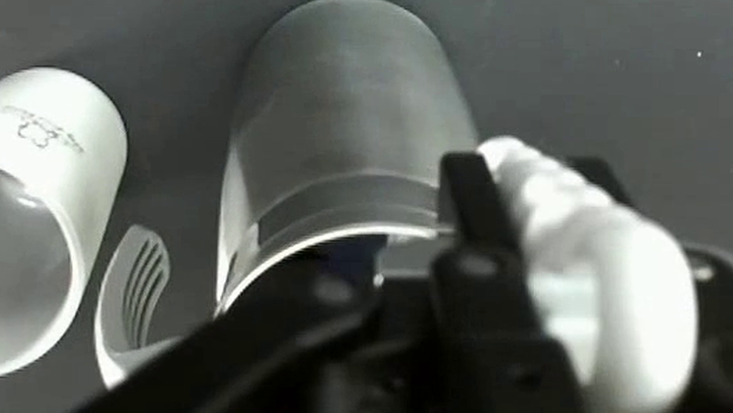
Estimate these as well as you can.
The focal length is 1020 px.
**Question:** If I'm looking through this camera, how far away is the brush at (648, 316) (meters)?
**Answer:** Looks like 0.123 meters.

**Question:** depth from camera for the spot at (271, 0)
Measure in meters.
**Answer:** 0.436 meters from the camera.

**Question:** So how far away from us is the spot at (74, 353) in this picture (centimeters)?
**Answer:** Somewhere near 49.9 centimeters.

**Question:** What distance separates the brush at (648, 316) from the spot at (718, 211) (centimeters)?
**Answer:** Around 38.6 centimeters.

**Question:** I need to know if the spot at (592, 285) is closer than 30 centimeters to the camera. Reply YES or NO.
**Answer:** YES

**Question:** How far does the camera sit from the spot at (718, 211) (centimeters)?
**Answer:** It's about 48.5 centimeters away.

